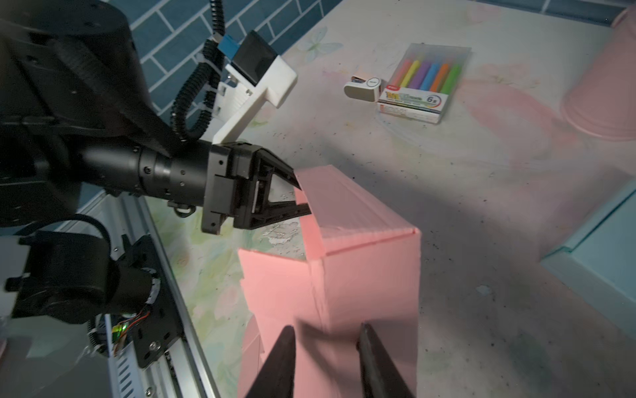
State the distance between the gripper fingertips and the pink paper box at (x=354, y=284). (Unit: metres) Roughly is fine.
~0.03 m
